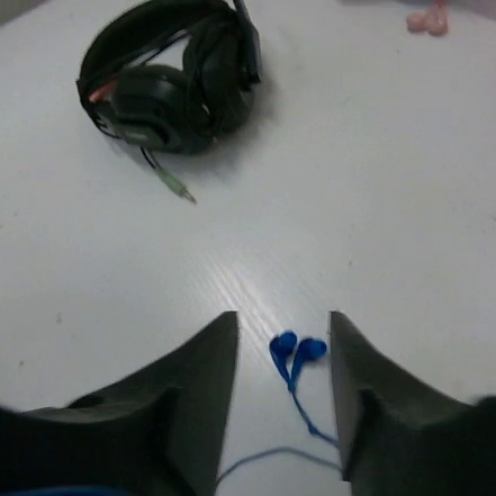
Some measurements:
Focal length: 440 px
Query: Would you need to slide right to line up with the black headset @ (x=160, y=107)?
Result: No.
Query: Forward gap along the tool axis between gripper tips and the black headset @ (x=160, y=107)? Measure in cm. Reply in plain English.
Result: In the gripper's forward direction, the gap from the tips to the black headset @ (x=160, y=107) measures 21.9 cm.
